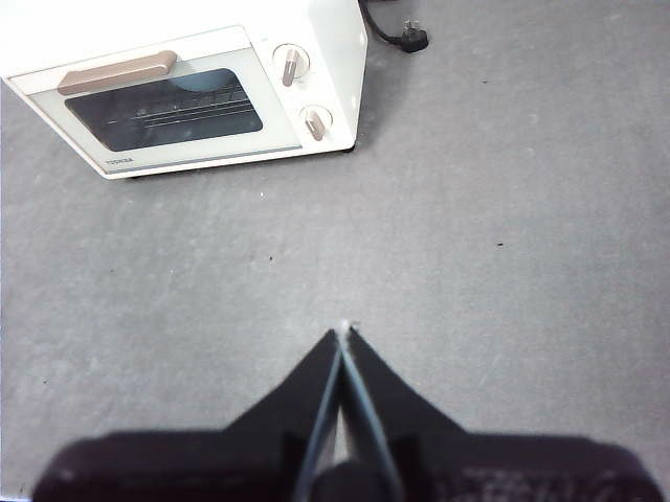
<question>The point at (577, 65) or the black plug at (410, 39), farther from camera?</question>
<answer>The black plug at (410, 39).</answer>
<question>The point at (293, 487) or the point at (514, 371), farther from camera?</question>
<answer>The point at (514, 371).</answer>
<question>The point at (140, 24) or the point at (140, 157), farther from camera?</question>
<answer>The point at (140, 157).</answer>
